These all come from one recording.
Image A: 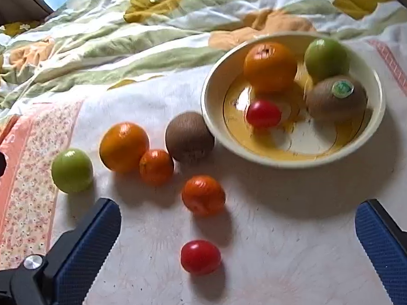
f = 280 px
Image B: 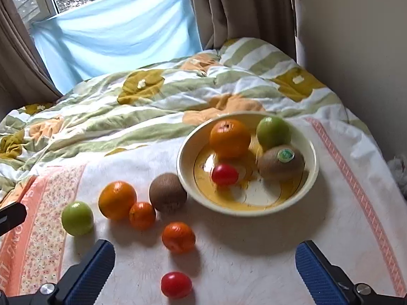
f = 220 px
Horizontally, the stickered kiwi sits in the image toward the right.
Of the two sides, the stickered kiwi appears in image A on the right.
